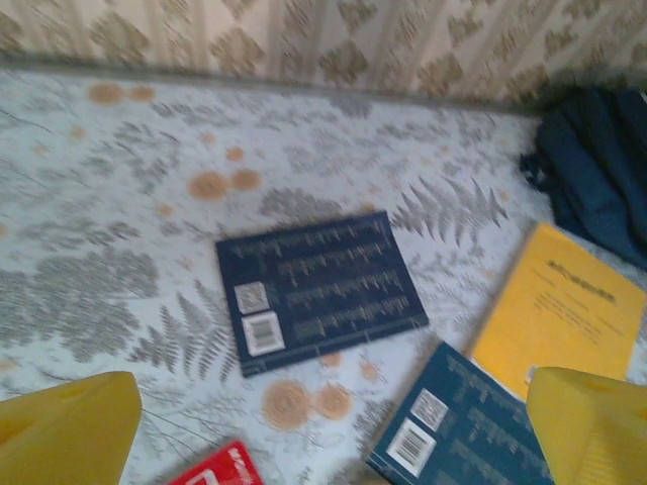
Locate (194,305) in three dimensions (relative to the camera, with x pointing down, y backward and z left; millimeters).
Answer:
(57, -361, 121)

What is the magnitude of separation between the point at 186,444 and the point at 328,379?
0.410ft

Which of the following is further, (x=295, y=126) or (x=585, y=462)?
(x=295, y=126)

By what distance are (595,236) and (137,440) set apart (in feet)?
1.704

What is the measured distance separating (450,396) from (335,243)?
0.180 metres

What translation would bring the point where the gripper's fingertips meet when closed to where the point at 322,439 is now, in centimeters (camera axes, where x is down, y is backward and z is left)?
(12.8, -23.2, 0.5)

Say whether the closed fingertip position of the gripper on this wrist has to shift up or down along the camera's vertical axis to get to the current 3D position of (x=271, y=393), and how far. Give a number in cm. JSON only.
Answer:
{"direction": "down", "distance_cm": 9.4}

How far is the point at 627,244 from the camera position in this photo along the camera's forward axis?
448mm

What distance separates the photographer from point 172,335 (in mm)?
344

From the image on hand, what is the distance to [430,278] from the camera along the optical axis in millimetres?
420

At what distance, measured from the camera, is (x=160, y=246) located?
0.383 metres

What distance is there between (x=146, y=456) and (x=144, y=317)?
0.365ft

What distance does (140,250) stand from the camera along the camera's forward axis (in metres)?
0.378

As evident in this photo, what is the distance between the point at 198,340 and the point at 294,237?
132mm

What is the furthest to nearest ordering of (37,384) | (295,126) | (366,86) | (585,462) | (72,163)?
(366,86) → (295,126) → (72,163) → (37,384) → (585,462)

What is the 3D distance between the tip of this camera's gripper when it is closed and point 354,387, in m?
0.274

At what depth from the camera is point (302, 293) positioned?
0.373 meters

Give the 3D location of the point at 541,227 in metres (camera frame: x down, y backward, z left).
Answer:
(-0.018, -0.461, -0.252)

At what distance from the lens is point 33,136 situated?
0.419 metres

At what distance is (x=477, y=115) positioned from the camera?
1.861 feet

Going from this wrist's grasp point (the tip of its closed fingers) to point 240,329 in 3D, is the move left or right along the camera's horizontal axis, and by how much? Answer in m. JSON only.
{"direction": "left", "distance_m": 0.078}

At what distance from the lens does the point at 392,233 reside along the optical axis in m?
0.423

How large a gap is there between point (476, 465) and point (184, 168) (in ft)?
1.324

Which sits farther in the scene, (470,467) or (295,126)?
(295,126)

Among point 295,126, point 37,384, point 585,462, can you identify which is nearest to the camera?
point 585,462

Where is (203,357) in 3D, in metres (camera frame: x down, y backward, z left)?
(0.099, -0.340, 0.107)

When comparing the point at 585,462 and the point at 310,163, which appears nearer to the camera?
the point at 585,462
